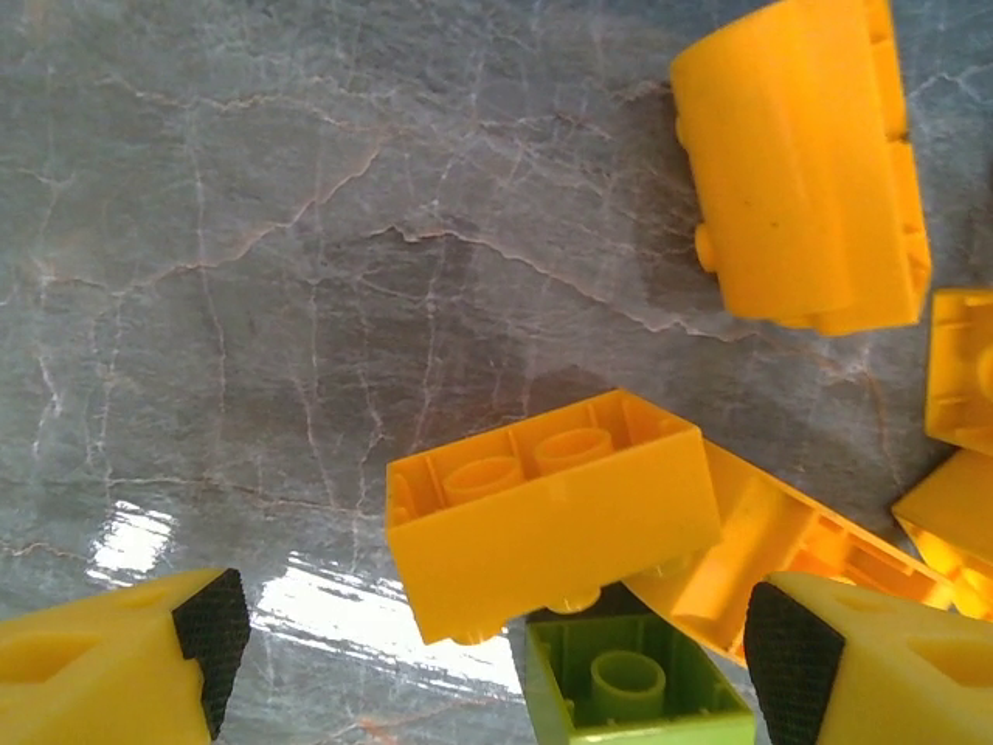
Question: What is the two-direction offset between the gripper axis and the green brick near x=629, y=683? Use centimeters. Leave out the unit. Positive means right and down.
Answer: (+2.5, +3.1)

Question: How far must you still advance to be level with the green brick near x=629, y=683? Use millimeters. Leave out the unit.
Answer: 9

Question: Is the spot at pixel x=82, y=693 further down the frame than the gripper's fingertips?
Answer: yes

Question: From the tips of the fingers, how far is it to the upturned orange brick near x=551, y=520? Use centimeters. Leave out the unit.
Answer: 1.7

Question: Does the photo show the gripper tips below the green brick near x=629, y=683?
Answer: no

